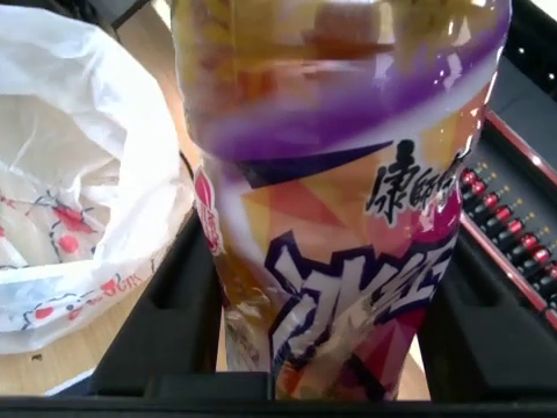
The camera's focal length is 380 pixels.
Okay, the point at column 59, row 27 versus the point at column 110, row 148: which one's closer to the camera? Answer in a sentence.
The point at column 59, row 27 is the nearer one.
From where this photo was taken, how far away is the point at column 521, row 53, in centimeters? Tell me briefly.
Estimated at 169.1 cm.
distance from the point at column 59, row 27 to the point at column 412, row 130, in centimeters? Tell me briefly.
42.1 cm
Which is closer to the camera if you compare the point at column 81, row 120 and the point at column 550, row 254? Answer in a sentence.
The point at column 81, row 120 is nearer the lens.
Please compute the straight-line distance between the point at column 81, row 120 and the point at column 110, row 148. In centimeters, please. Answer in a sentence.
I get 4.2 cm.
Tell me the distance from the viewpoint to the point at column 412, row 130. In centimeters, please. Tell me briefly.
Estimated at 6.0 cm.
Please estimate how far the point at column 550, row 254 lies from the point at column 521, row 53. In centimeters, please. Answer in a sentence.
I'd say 91.3 cm.
